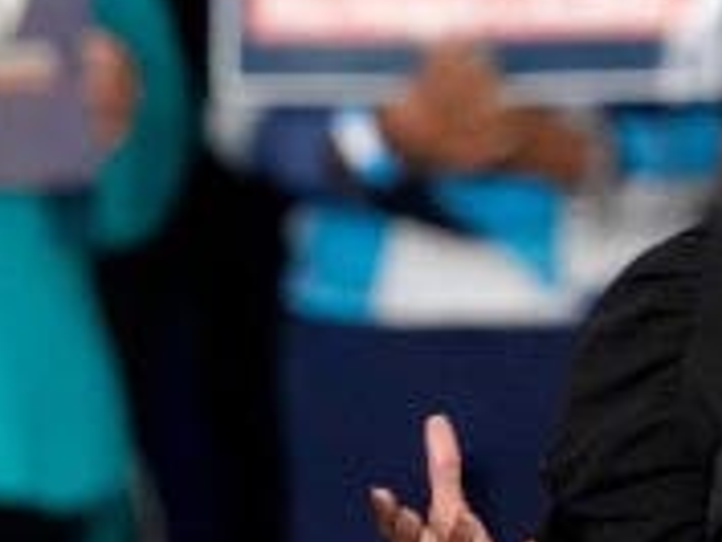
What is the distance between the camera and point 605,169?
44.1ft

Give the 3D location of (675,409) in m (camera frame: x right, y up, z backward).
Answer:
(0.24, -0.10, -8.45)

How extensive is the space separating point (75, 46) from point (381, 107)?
376mm

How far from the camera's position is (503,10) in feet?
44.1

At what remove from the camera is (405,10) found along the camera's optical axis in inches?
531

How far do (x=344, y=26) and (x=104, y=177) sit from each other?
15.5 inches

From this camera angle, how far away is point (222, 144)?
14.0 meters

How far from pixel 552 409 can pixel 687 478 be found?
16.3ft

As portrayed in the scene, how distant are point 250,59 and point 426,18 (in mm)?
228

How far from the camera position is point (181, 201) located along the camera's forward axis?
1528cm

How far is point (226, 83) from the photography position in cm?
1358

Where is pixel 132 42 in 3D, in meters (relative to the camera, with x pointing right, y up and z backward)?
(-0.28, 0.28, -13.87)

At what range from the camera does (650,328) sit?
8545 mm

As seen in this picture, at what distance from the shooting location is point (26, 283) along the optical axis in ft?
43.9

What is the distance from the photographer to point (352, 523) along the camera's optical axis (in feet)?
44.8

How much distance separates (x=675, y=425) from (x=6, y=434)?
15.8ft

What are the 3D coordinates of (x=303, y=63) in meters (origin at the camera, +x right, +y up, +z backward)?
(-0.07, 0.25, -13.52)
